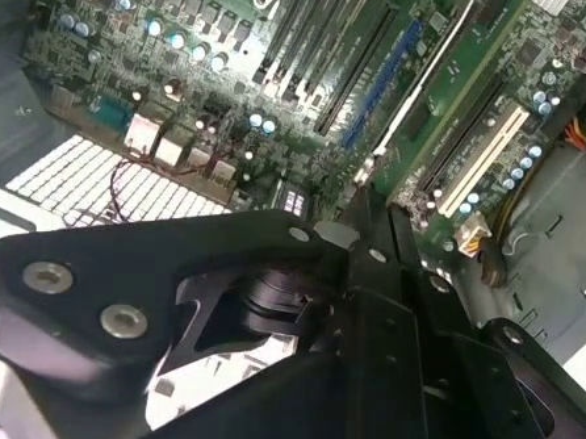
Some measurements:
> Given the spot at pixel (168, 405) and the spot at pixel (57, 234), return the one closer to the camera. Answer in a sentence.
Of the spot at pixel (168, 405) and the spot at pixel (57, 234), the camera is closer to the spot at pixel (57, 234).
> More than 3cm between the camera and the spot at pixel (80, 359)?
yes
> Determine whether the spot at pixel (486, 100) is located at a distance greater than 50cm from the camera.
no
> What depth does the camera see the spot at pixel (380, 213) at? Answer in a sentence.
The spot at pixel (380, 213) sits 15.4cm from the camera.
